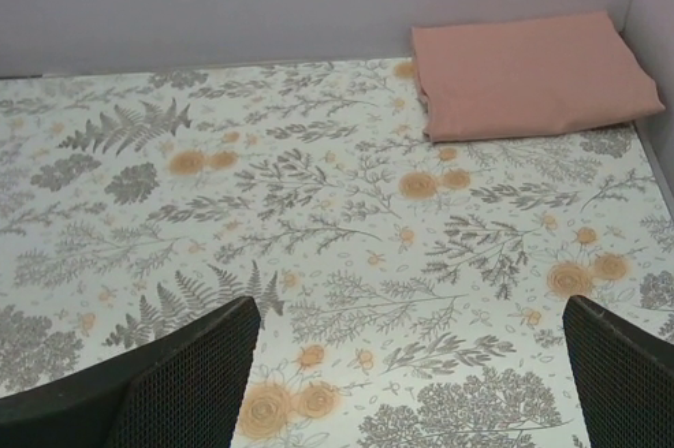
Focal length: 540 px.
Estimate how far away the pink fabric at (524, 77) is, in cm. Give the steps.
True size ≈ 25.4 cm
Endpoints: (419, 87), (640, 68)
Size in pixels = √((640 - 419)² + (87 - 68)²) = 222 px
Depth = focal length × true size / size in pixels = 540 × 25.4 / 222 = 61.8 cm
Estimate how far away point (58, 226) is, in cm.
54.7
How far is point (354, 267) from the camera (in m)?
0.498
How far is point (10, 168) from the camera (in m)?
0.606
